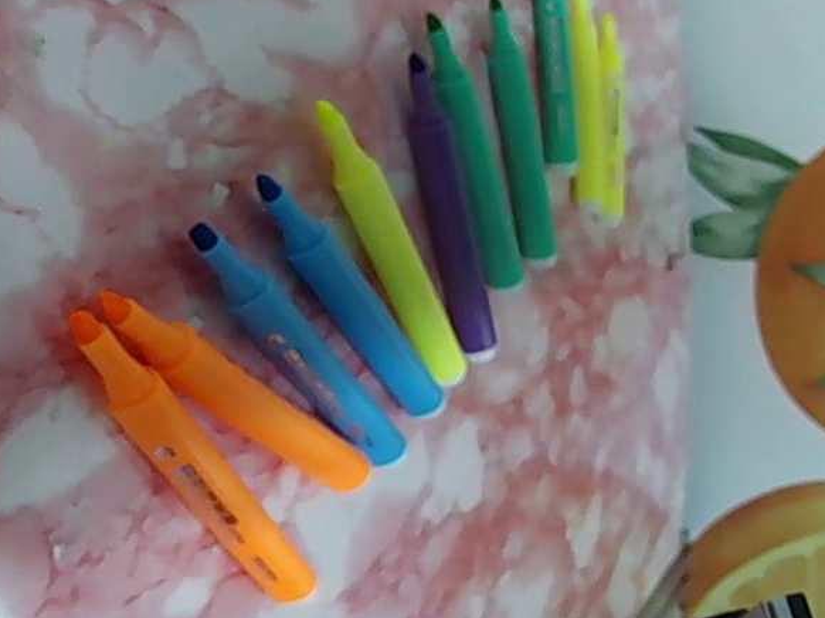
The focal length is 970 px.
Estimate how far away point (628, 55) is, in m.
0.566
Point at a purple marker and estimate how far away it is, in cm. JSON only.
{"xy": [430, 135], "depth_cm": 34.1}
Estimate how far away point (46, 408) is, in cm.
21.4
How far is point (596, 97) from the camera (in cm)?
47.0
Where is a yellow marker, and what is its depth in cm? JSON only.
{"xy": [360, 186], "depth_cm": 29.9}
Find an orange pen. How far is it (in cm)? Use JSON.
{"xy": [141, 403], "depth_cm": 22.3}
